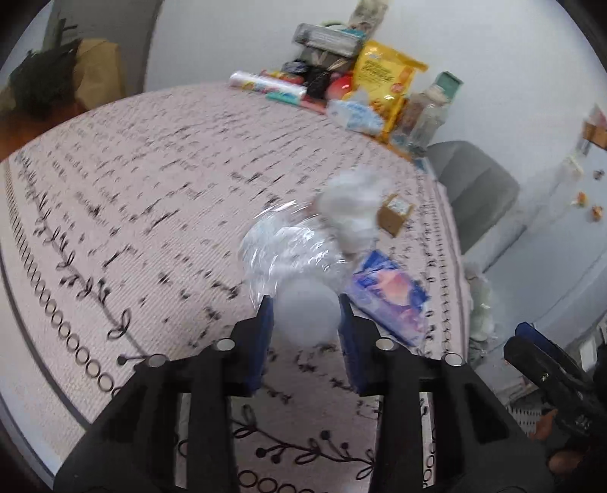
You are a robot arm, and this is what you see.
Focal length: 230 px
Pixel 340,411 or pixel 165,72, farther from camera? That would be pixel 165,72.
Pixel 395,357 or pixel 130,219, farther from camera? That would be pixel 130,219.
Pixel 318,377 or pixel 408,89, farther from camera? That would be pixel 408,89.
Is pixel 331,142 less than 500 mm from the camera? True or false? True
